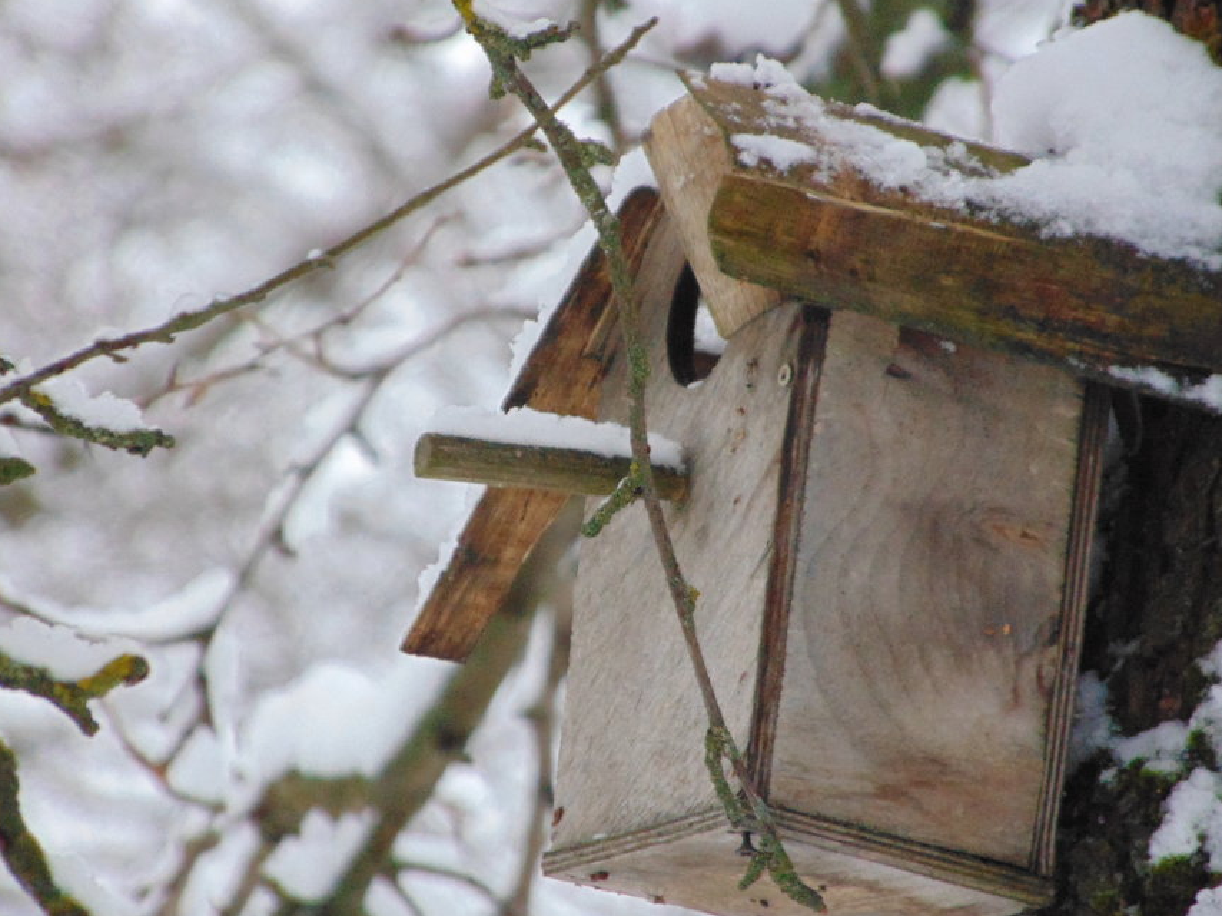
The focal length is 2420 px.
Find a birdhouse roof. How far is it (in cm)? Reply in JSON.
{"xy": [842, 254], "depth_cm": 77.5}
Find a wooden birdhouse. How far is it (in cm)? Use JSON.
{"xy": [829, 518], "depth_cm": 78.3}
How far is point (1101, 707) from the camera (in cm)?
83.1
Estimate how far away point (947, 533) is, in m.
0.80
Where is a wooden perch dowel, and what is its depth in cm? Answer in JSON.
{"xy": [531, 467], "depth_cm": 83.3}
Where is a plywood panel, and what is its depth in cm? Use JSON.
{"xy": [927, 593], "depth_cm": 79.0}
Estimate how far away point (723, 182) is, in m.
0.76
